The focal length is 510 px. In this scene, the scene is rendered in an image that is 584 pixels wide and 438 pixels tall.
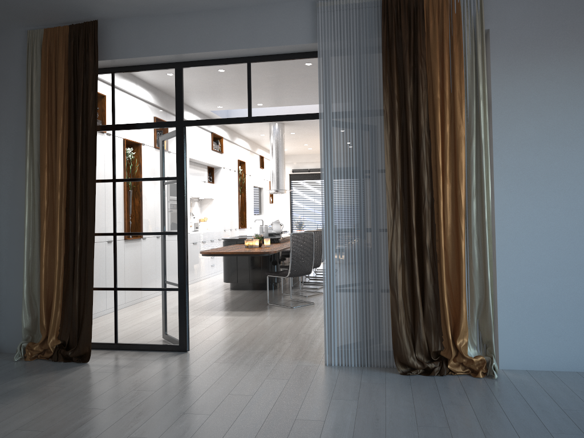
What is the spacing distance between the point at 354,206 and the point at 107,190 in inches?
94.3

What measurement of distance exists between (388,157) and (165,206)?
6.99 feet

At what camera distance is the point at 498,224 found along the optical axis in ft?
13.1

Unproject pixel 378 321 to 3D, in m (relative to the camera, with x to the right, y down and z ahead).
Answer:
(0.70, 0.94, 4.09)

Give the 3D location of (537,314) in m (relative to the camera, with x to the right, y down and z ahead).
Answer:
(1.91, 0.85, 3.94)

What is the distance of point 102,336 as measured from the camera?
4.84 m

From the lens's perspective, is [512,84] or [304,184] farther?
[304,184]

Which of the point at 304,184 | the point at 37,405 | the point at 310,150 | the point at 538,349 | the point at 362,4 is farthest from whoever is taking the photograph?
the point at 304,184

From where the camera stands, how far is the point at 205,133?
10501 millimetres

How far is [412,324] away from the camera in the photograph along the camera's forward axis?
396 cm

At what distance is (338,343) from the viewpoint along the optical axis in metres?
4.18

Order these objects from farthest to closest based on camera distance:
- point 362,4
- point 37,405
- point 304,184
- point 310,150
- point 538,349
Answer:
1. point 304,184
2. point 310,150
3. point 362,4
4. point 538,349
5. point 37,405

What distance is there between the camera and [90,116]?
4507 mm

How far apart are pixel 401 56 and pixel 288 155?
522 inches

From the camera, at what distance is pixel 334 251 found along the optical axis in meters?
4.18

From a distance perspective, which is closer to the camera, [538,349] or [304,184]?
[538,349]

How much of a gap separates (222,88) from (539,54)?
2686 mm

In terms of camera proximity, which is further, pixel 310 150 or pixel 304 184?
pixel 304 184

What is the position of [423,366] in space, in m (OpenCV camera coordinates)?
(1.01, 1.24, 3.87)

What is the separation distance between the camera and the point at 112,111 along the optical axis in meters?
4.86

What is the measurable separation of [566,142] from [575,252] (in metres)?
0.86

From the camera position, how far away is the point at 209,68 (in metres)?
4.70

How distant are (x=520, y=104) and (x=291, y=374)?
2.79 m
